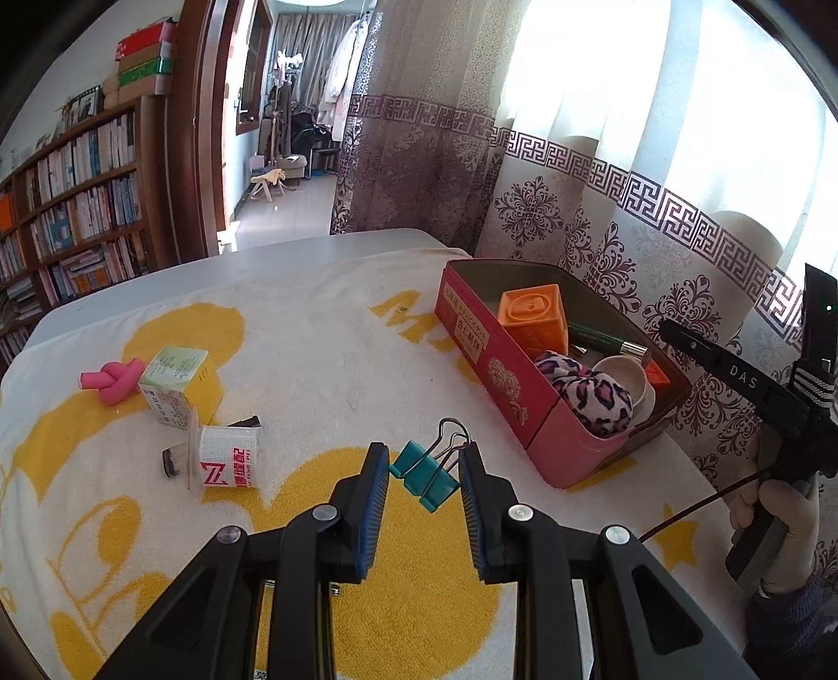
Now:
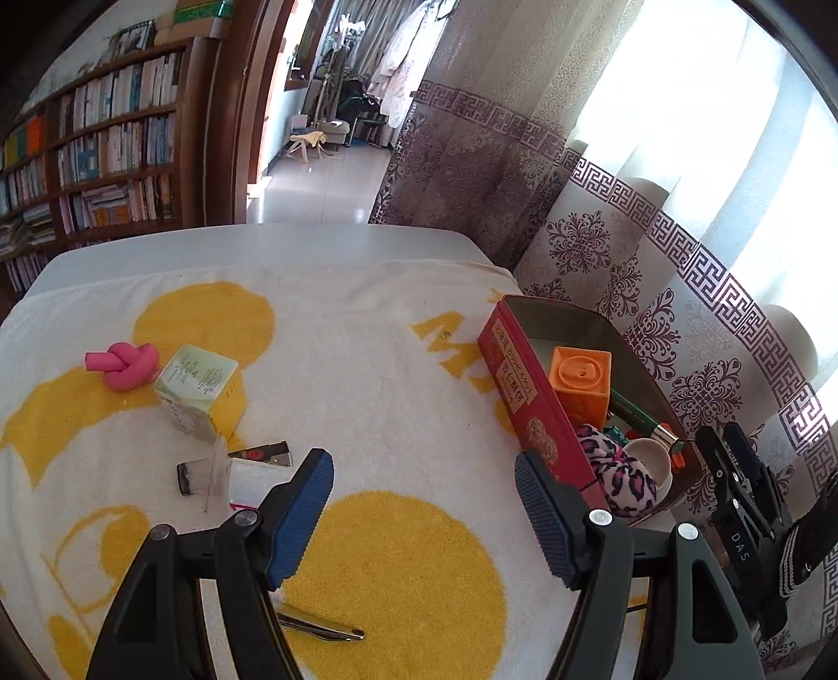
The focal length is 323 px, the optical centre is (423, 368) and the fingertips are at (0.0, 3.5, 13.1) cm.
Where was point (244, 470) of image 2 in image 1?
[213, 434]
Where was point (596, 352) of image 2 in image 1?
[543, 287]
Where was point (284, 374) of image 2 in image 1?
[255, 365]
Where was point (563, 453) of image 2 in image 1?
[525, 384]
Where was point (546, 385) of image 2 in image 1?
[497, 327]
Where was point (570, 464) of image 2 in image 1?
[533, 392]
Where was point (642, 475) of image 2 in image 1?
[610, 384]
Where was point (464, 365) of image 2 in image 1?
[423, 331]
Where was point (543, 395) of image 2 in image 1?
[496, 335]
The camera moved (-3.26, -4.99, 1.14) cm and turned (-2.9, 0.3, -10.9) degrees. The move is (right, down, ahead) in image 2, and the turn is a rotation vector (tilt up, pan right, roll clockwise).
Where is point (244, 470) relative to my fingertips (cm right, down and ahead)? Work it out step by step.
Same point in image 1: (213, 434)
Lens distortion: too large to triangulate
Depth by eye ≈ 14.8 cm
Right of the camera ≈ -9.7 cm
Down from the camera ≈ 5.5 cm
From the fingertips = (right, down, depth) − fingertips = (-9.7, 5.5, 14.8) − (0.0, 3.5, 13.1) = (-9.7, 2.0, 1.7) cm
Between the fingers? no
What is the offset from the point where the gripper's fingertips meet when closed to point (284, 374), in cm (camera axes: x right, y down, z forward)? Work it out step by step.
Same point in image 1: (255, 365)
Lens distortion: too large to triangulate
Depth by eye ≈ 24.4 cm
Right of the camera ≈ -11.3 cm
Down from the camera ≈ 0.5 cm
From the fingertips = (right, down, depth) − fingertips = (-11.3, 0.5, 24.4) − (0.0, 3.5, 13.1) = (-11.3, -3.0, 11.3) cm
Between the fingers? no
